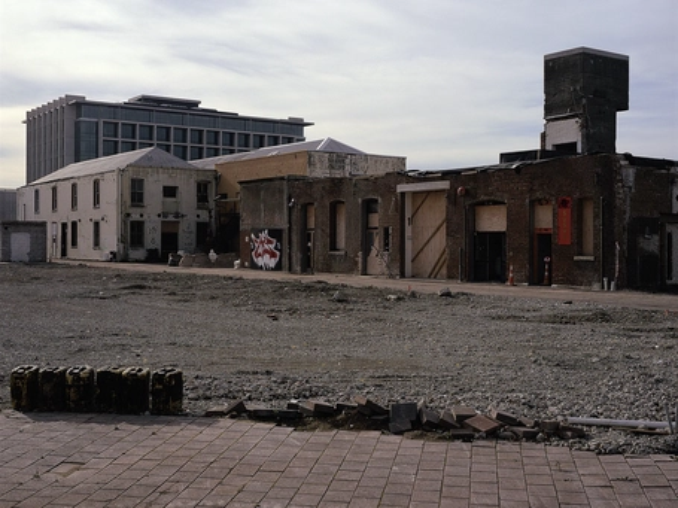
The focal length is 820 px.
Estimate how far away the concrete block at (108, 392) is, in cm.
710.5
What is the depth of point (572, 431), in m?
6.215
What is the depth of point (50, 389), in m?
7.172
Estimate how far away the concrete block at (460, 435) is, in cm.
621.7
